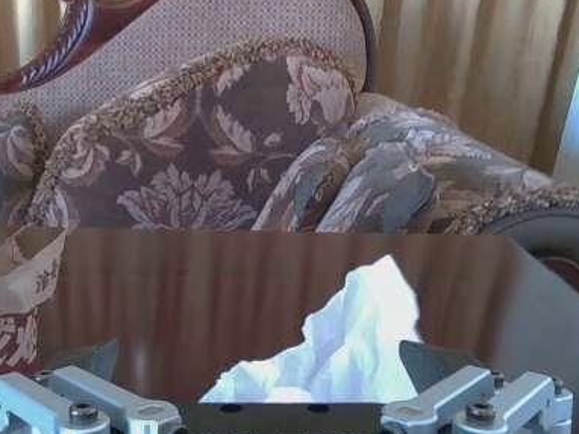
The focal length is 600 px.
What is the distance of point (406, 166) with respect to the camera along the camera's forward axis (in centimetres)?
92.5

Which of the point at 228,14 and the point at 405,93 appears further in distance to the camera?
the point at 405,93

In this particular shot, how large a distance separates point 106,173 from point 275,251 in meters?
0.931

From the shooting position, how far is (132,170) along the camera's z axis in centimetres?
129.5

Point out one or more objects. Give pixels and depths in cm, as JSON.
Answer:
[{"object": "white crumpled paper", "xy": [337, 336], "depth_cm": 28.1}]

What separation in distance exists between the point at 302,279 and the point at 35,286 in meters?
0.197

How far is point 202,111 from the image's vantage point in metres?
1.323

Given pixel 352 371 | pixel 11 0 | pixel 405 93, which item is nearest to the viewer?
pixel 352 371

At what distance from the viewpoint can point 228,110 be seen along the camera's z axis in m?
1.328

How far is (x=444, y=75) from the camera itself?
2283mm

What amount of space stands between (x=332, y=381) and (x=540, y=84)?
2.368 meters

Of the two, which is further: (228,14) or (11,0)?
(11,0)

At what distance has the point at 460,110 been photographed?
7.628ft

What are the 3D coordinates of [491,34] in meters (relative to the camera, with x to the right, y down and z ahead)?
(0.748, -0.681, 2.280)

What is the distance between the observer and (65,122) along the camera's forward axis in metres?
1.434

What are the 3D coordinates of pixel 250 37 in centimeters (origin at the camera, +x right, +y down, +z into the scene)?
(-9.7, -44.6, 146.7)

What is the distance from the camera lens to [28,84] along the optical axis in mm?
1477

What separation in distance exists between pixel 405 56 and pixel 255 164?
44.69 inches
